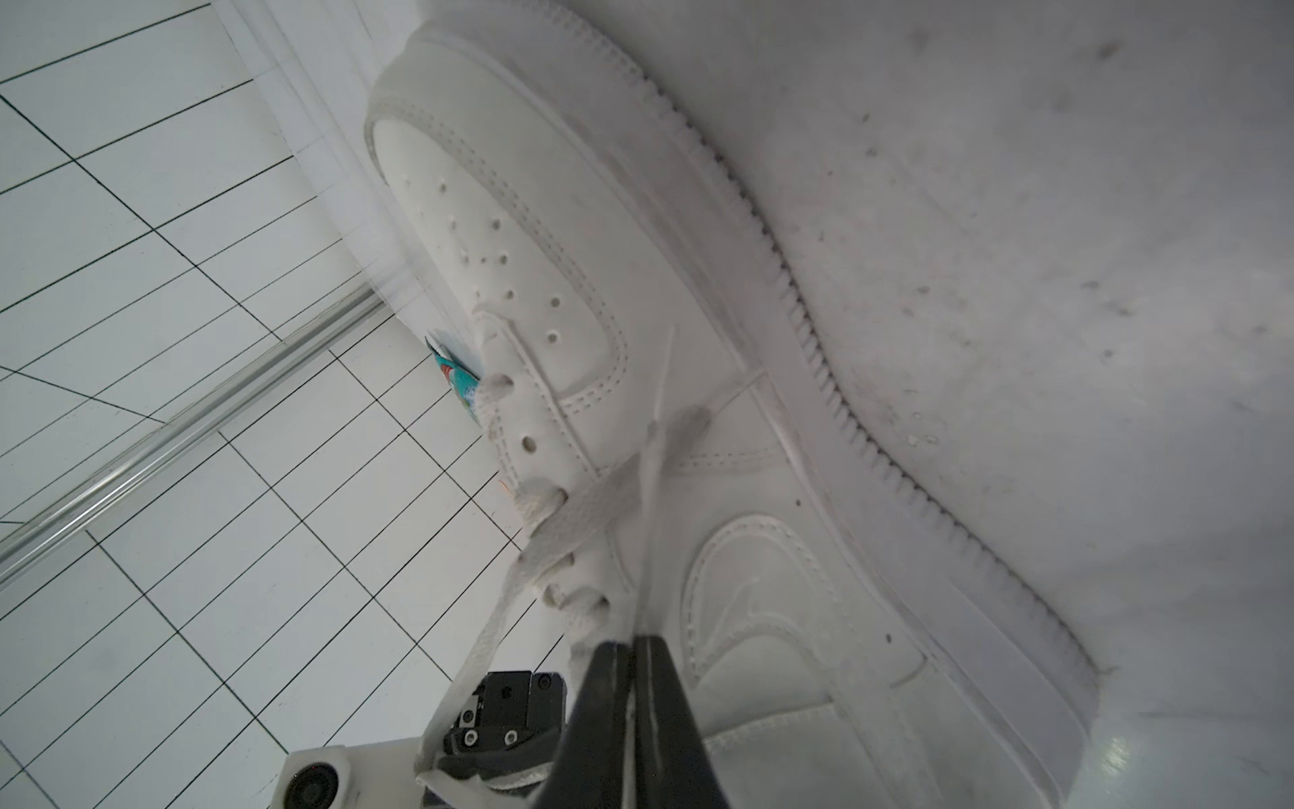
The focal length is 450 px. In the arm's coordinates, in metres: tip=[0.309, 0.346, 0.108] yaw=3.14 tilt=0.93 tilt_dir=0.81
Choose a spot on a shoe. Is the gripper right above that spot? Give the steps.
Shoe: pixel (887, 678)
Spot straight below the gripper: (689, 587)
Gap right in the image ~ 0.045 m
Gap up in the image ~ -0.011 m
Image right, in the arm's axes = (cos(yaw), sin(yaw)) = (cos(3.14), sin(3.14)) = (-1.000, 0.002)
Image up, in the arm's axes = (-sin(yaw), cos(yaw)) = (-0.002, -1.000)
Move = gap right * image right + gap up * image up = 0.045 * (-1.000, 0.002) + (-0.011) * (-0.002, -1.000) = (-0.045, 0.011) m
Target = tip + move = (0.309, 0.346) + (-0.045, 0.011) = (0.264, 0.357) m
Distance to move = sqrt((-0.045)**2 + 0.011**2) = 0.046 m
Lined up (within 0.02 m)? 0.046 >= 0.02, so no
